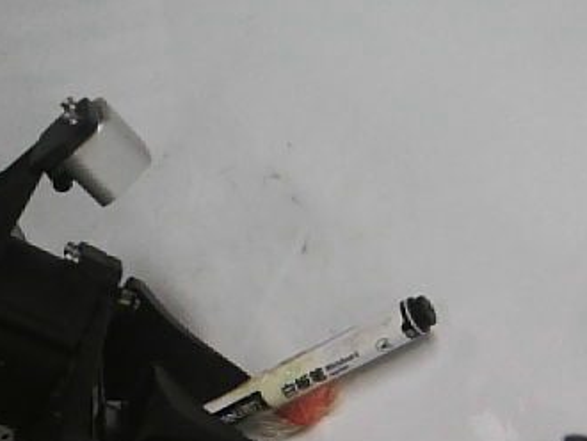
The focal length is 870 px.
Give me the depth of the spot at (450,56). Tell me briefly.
The camera sees the spot at (450,56) at a depth of 40.4 centimeters.
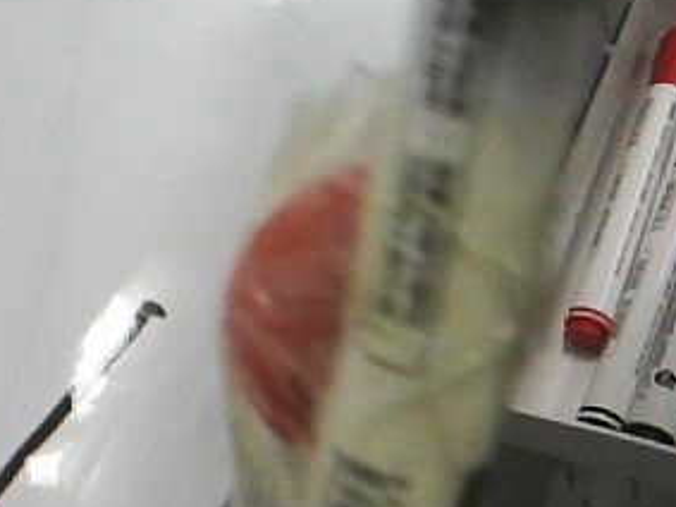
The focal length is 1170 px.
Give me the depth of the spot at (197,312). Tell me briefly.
The camera sees the spot at (197,312) at a depth of 22.5 centimeters.
